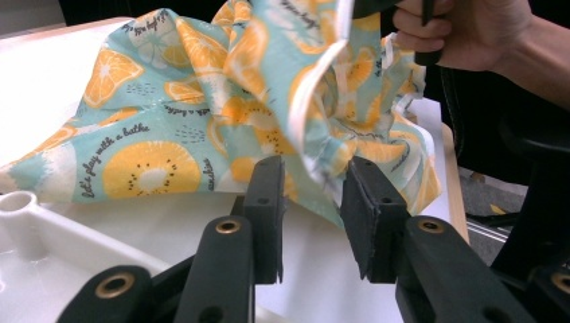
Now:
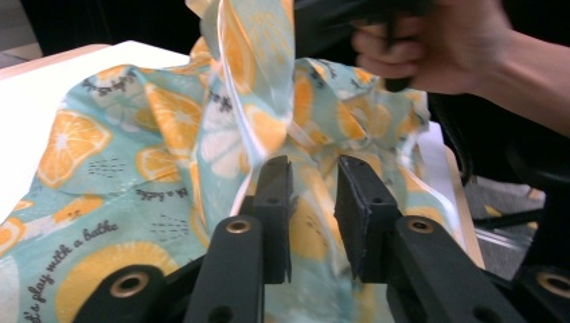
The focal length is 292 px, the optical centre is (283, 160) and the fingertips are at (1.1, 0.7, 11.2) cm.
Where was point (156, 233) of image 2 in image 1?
[179, 137]
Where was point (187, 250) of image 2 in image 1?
[203, 151]
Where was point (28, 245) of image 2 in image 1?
[81, 137]
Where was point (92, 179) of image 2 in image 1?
[129, 96]
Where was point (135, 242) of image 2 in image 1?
[162, 141]
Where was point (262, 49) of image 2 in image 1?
out of view
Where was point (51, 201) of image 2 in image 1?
[95, 117]
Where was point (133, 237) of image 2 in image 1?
[161, 137]
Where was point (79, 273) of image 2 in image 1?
[120, 158]
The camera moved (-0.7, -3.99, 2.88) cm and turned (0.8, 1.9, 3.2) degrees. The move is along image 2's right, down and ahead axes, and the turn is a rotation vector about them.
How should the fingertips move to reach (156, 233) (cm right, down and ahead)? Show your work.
In image 1: (179, 137)
Lens distortion: small
Corrected for the turn = (179, 137) rotated by (-0.8, -1.9, -3.2) degrees = (167, 147)
Shift in y = 147 − 233 = -86 px
Pixels from centre = 147 − 160 = -13 px
Depth = (focal length × move down − pixels from centre × move ahead) / shift = (292 × (-3.99) − (-13) × 2.88) / (-86) = (-1165.08 − (-37.44)) / (-86) = -1127.64 / (-86) = 13.1 cm
Right of the camera = (x − centre x) × depth / focal length = (156 − 283) × 13.1 / 292 = -5.7 cm
Down from the camera = (y − centre y) × depth / focal length = (233 − 160) × 13.1 / 292 = 3.3 cm
From the fingertips = (right, down, depth) − fingertips = (-5.7, 3.3, 13.1) − (1.1, 0.7, 11.2) = (-6.8, 2.6, 1.9) cm
Between the fingers? no
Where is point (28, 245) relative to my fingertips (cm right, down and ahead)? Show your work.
In image 1: (81, 137)
Lens distortion: small
Corrected for the turn = (81, 137) rotated by (-0.8, -1.9, -3.2) degrees = (66, 152)
Shift in y = 152 − 245 = -93 px
Pixels from centre = 152 − 160 = -8 px
Depth = (focal length × move down − pixels from centre × move ahead) / shift = (292 × (-3.99) − (-8) × 2.88) / (-93) = (-1165.08 − (-23.04)) / (-93) = -1142.04 / (-93) = 12.3 cm
Right of the camera = (x − centre x) × depth / focal length = (28 − 283) × 12.3 / 292 = -10.7 cm
Down from the camera = (y − centre y) × depth / focal length = (245 − 160) × 12.3 / 292 = 3.6 cm
From the fingertips = (right, down, depth) − fingertips = (-10.7, 3.6, 12.3) − (1.1, 0.7, 11.2) = (-11.8, 2.9, 1.1) cm
Between the fingers? no
